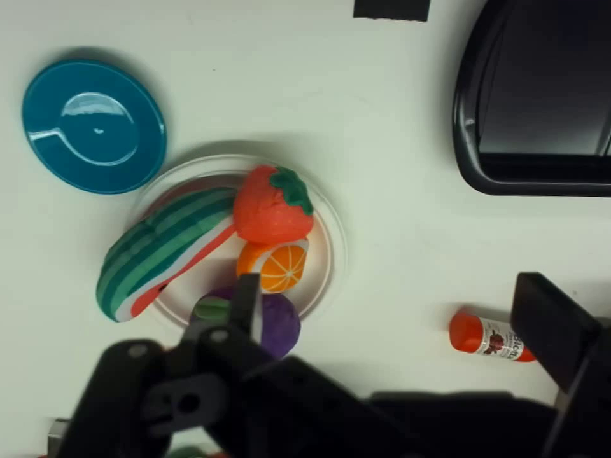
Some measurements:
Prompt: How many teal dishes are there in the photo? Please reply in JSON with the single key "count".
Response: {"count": 1}

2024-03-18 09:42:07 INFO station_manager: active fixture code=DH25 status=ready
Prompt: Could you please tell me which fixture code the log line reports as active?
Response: The active fixture code in the log line is DH25.

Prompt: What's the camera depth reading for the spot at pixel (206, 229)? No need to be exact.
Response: 32 cm

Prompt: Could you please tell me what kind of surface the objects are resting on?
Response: They are resting on a plain, white, flat surface.

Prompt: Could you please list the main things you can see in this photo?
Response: I can see a teal dish, a pale plate holding toy fruit and a purple item, a small red bottle with a label, a black tray and parts of a black gripper.

